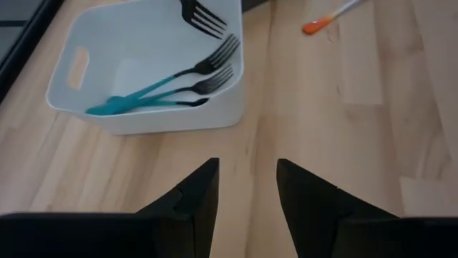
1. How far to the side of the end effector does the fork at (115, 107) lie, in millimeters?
Left: 151 mm.
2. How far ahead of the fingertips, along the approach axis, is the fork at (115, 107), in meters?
0.179 m.
